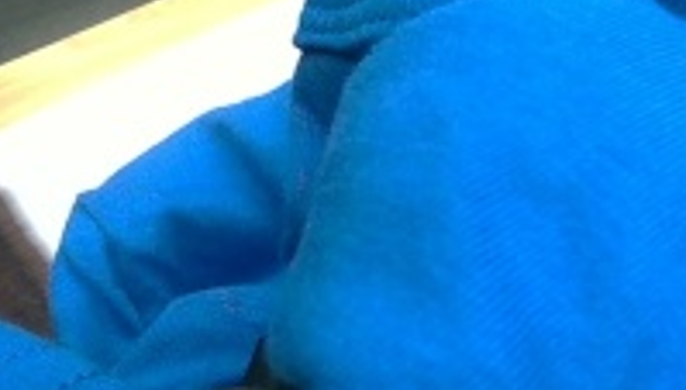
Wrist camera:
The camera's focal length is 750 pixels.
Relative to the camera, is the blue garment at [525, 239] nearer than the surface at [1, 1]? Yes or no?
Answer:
Yes
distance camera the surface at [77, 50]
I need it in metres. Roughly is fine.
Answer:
About 0.51 metres.
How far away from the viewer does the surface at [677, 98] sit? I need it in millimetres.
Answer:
About 82 millimetres from the camera.
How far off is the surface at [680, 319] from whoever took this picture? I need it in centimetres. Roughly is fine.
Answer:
7 centimetres, roughly.
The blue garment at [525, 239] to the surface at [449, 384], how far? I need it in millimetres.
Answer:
Around 17 millimetres, point to point.
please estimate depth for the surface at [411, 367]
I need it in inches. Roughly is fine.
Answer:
It's 3 inches away.
